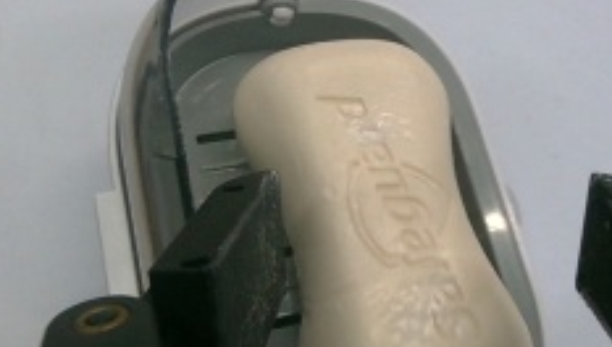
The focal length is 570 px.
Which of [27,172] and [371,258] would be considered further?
[27,172]

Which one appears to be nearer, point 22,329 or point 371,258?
point 371,258

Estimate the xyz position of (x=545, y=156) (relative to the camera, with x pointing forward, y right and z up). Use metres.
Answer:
(0.182, 0.080, 0.006)

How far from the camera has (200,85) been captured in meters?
0.158

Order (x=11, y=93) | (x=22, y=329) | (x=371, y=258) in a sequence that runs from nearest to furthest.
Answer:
(x=371, y=258), (x=22, y=329), (x=11, y=93)

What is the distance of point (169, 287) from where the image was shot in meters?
0.078

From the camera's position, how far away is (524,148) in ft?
0.600

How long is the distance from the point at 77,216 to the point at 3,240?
20 mm

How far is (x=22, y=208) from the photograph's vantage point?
17.4cm

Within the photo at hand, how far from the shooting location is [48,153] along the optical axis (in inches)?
7.07

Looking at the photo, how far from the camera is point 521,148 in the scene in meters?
0.183

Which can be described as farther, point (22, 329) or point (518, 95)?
point (518, 95)

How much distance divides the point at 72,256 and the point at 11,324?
23 millimetres

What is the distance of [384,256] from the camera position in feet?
0.393

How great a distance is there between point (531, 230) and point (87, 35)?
0.499 feet

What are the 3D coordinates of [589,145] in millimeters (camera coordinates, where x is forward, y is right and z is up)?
(184, 97, 10)

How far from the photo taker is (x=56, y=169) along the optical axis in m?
0.178

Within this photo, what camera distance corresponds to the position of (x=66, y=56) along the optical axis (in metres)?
0.190

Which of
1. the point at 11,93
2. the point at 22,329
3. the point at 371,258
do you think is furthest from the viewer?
the point at 11,93

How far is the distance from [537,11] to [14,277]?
0.619 ft

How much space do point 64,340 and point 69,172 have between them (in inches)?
4.46

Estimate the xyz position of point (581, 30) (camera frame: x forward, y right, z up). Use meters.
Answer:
(0.200, 0.101, 0.053)
